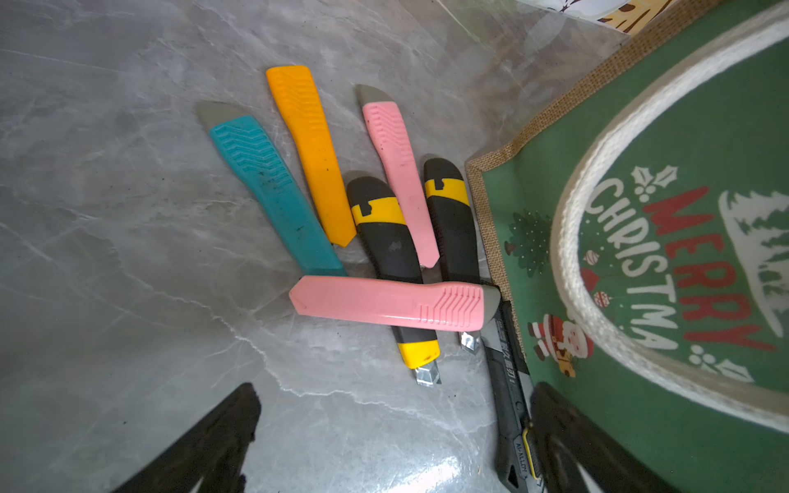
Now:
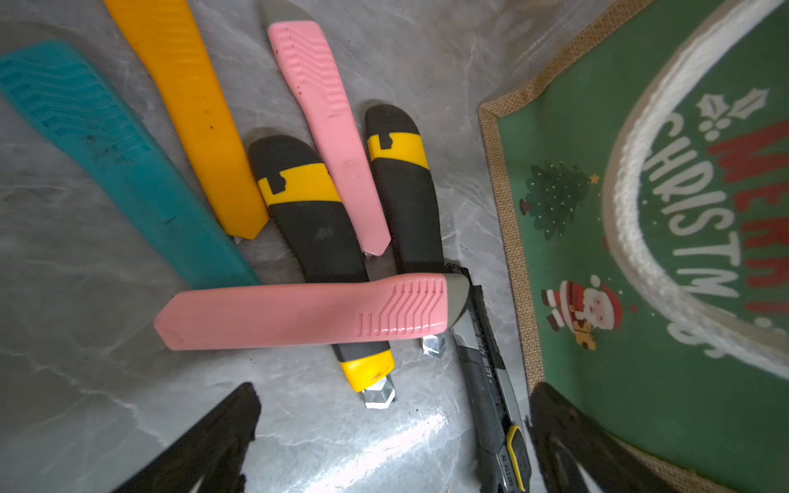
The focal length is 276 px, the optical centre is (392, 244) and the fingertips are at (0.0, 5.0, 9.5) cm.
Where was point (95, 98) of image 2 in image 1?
[266, 149]
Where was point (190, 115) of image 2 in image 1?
[315, 161]
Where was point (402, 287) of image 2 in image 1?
[450, 290]
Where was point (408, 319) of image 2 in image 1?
[454, 315]
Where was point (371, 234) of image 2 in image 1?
[426, 250]
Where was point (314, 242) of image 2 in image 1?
[388, 251]
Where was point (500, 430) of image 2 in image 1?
[517, 423]
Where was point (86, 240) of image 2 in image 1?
[246, 238]
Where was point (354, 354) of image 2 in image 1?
[410, 338]
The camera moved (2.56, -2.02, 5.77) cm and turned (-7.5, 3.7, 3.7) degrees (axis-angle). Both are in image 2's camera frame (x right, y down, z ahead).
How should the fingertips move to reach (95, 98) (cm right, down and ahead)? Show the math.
Match in image 1: (266, 149)
Lens distortion: small
With the camera's turn undone = (266, 149) rotated by (7.5, -3.7, -3.7) degrees = (228, 112)
Disparity in x = 228 - 95 = 133 px
Pixels from centre = 228 - 392 = -164 px
Depth = (focal length · move right - pixels from centre · move ahead) / disparity = (276 · 2.56 - (-164) · 5.77) / 133 = (706.56 - (-946.28)) / 133 = 1652.84 / 133 = 12.4 cm
Right of the camera ≈ -13.4 cm
Down from the camera ≈ -6.2 cm
From the fingertips = (right, down, depth) - fingertips = (-13.4, -6.2, 12.4) - (0.0, 5.0, 9.5) = (-13.4, -11.2, 2.9) cm
Between the fingers? no
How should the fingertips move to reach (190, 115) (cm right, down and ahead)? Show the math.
Match in image 1: (315, 161)
Lens distortion: small
With the camera's turn undone = (315, 161) rotated by (7.5, -3.7, -3.7) degrees = (284, 124)
Disparity in x = 284 - 190 = 94 px
Pixels from centre = 284 - 392 = -108 px
Depth = (focal length · move right - pixels from centre · move ahead) / disparity = (276 · 2.56 - (-108) · 5.77) / 94 = (706.56 - (-623.16)) / 94 = 1329.72 / 94 = 14.1 cm
Right of the camera ≈ -10.3 cm
Down from the camera ≈ -6.2 cm
From the fingertips = (right, down, depth) - fingertips = (-10.3, -6.2, 14.1) - (0.0, 5.0, 9.5) = (-10.3, -11.2, 4.6) cm
Between the fingers? no
